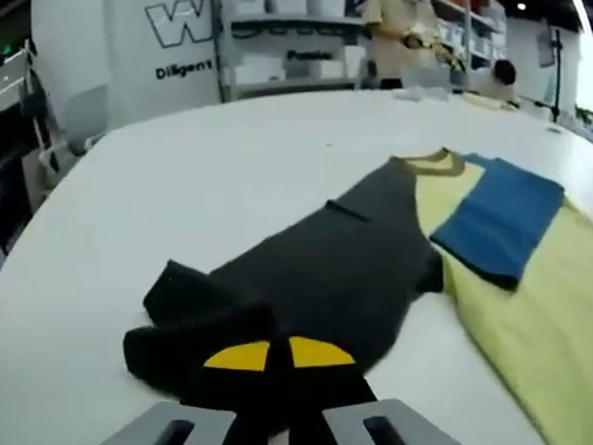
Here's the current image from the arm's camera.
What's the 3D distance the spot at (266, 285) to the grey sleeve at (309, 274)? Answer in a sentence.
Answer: My estimate is 3 cm.
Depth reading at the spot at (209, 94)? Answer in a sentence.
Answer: Its depth is about 218 cm.
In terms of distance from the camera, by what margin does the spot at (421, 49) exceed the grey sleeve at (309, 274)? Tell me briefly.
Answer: Roughly 96 cm.
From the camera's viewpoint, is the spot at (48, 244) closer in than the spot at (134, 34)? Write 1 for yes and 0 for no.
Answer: 1
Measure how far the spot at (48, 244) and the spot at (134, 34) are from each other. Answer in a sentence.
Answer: I get 241 cm.
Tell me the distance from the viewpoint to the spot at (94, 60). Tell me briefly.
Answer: Maybe 134 cm.
